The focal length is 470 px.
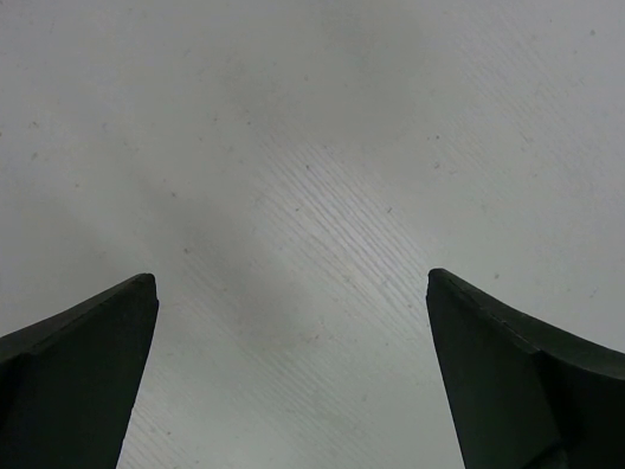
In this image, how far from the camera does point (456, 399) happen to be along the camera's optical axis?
0.122 m

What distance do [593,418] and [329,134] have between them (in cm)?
25.3

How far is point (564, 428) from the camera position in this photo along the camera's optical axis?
70 millimetres

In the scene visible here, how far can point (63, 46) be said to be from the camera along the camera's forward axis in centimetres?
27.2

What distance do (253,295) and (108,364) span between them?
177mm

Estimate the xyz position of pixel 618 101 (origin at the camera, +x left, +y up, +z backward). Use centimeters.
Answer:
(-22.0, 9.6, -33.3)

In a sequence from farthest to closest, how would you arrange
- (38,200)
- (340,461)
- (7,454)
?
(340,461) > (38,200) > (7,454)

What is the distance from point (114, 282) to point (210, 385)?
8.5cm

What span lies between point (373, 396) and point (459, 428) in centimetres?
19.0

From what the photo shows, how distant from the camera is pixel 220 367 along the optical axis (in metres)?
0.287

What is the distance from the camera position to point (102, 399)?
0.110 meters

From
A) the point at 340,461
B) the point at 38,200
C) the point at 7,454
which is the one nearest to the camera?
the point at 7,454

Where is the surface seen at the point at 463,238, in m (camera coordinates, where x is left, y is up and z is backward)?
(-0.100, -0.003, -0.313)

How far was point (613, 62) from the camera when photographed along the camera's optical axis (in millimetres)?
333

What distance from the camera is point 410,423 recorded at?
30.6 cm

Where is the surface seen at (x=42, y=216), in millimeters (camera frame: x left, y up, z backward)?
(159, 11, -270)

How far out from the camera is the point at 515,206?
319 millimetres

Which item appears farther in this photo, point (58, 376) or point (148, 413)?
point (148, 413)

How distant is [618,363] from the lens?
2.97 inches

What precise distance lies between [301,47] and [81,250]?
0.603 feet

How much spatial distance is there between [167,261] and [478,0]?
27.1cm

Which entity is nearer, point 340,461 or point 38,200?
point 38,200

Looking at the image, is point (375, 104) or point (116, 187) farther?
point (375, 104)
